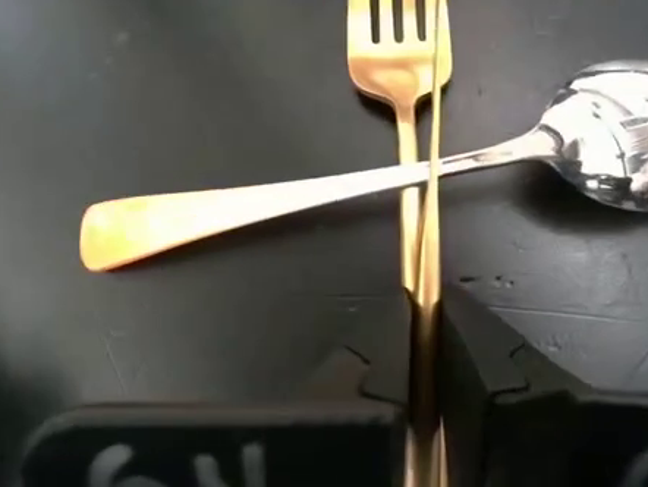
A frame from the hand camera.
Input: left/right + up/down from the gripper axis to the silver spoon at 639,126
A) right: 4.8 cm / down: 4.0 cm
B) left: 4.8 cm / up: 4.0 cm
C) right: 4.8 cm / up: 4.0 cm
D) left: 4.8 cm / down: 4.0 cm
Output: C
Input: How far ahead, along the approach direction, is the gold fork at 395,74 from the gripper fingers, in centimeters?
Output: 2.7 cm
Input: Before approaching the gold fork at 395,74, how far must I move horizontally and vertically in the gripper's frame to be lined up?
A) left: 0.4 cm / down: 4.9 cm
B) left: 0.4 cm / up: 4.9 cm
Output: B
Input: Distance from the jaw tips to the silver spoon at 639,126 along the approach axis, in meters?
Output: 0.007 m
